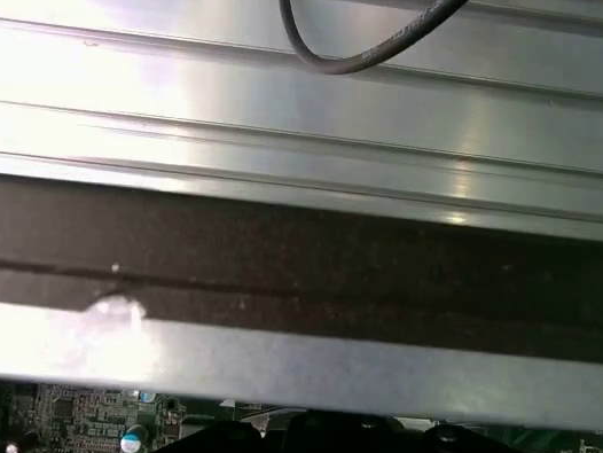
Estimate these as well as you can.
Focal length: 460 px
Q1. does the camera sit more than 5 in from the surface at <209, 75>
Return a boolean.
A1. True

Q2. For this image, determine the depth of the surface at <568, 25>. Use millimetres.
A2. 243 mm.

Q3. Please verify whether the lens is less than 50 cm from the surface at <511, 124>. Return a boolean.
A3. True

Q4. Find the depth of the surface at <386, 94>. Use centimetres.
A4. 23.6 cm.

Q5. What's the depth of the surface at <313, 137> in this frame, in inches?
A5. 9.2 in.

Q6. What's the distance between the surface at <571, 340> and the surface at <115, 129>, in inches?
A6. 8.9 in.

